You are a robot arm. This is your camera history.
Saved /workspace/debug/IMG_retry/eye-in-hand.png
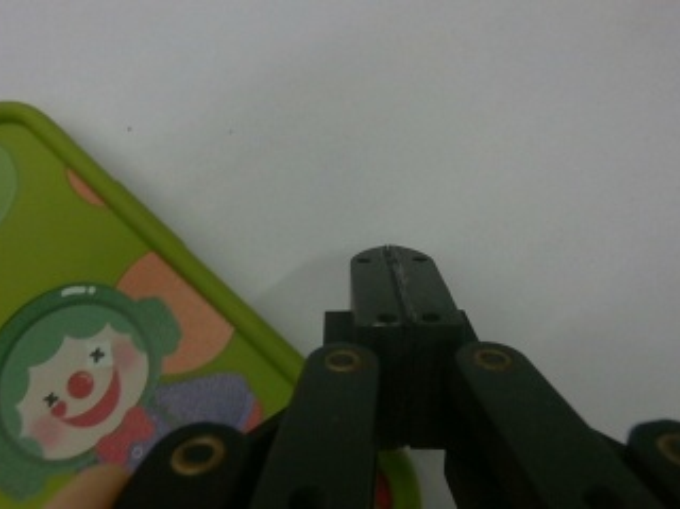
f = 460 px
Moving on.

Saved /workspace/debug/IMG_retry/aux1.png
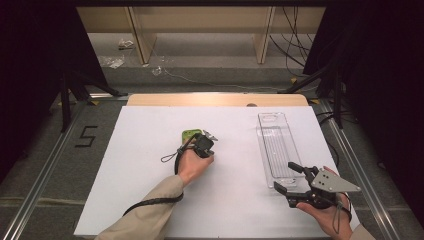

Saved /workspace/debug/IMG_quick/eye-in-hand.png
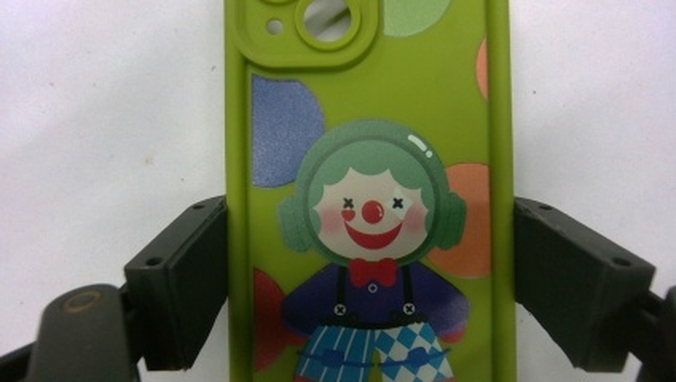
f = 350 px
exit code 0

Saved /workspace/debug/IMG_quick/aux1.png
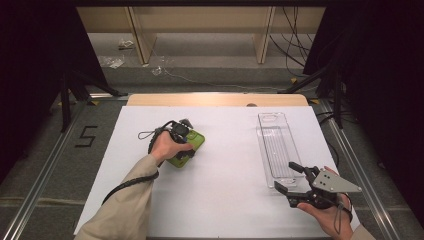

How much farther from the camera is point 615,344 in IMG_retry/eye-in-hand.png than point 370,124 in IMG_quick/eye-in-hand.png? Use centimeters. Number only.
2.8
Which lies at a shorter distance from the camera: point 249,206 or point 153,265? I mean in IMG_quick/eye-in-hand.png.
point 153,265
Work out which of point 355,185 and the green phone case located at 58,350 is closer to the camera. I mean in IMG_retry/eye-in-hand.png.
green phone case located at 58,350
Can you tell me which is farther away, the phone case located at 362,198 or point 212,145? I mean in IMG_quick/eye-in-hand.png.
point 212,145
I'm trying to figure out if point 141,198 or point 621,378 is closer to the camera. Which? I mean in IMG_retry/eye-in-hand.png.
point 621,378
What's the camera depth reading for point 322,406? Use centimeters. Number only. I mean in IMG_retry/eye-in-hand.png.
5.8
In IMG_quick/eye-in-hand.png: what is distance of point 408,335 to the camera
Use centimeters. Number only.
8.1
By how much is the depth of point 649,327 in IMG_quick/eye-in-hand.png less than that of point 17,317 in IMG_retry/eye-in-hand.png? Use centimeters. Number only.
5.2
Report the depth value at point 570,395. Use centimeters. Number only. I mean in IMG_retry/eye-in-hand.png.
10.5
